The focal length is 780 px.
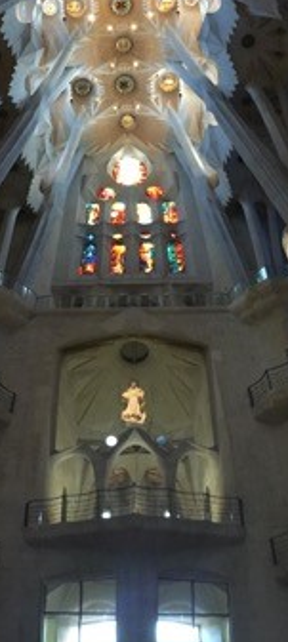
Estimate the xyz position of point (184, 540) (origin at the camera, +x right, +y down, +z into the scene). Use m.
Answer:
(1.08, 5.86, 21.58)

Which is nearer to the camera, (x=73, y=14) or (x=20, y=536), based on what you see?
(x=20, y=536)

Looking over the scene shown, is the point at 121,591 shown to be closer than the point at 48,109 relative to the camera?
Yes

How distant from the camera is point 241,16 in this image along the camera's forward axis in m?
23.8

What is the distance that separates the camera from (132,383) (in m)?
25.8

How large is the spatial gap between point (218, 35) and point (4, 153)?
8215mm

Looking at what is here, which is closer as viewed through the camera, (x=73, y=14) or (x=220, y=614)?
(x=220, y=614)

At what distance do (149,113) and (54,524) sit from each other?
18436 millimetres

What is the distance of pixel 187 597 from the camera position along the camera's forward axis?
22015 mm

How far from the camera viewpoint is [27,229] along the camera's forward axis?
1139 inches

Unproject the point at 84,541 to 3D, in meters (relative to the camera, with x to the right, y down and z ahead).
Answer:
(-1.59, 5.91, 21.58)

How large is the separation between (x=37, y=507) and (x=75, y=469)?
254 cm

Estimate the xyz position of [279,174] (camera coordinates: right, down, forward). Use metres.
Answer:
(3.83, -4.16, 21.98)

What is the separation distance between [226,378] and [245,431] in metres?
1.91

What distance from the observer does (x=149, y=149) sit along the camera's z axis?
33.9 m

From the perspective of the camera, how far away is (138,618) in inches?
818

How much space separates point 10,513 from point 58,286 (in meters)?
8.90

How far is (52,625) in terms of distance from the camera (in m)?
22.2

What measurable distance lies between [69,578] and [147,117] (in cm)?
1945

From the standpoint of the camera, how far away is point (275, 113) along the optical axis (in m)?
24.1

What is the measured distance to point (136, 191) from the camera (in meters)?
33.2
